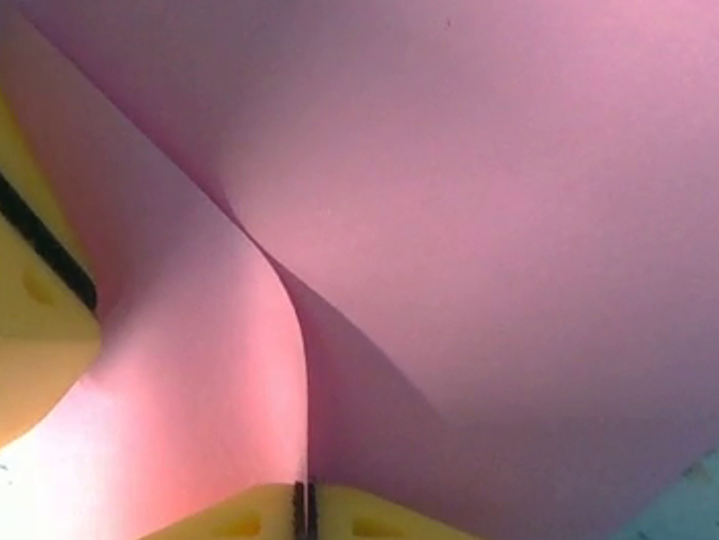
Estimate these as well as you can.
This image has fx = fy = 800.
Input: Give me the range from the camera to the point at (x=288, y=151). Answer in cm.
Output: ~9.2 centimeters
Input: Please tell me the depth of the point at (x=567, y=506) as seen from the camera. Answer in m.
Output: ~0.091 meters
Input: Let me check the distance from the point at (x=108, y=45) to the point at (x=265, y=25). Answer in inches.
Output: ~0.8 inches
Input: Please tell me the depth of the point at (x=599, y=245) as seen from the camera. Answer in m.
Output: ~0.087 meters
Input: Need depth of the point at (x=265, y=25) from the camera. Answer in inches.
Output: ~3.6 inches
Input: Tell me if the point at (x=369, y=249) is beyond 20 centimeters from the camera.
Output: no
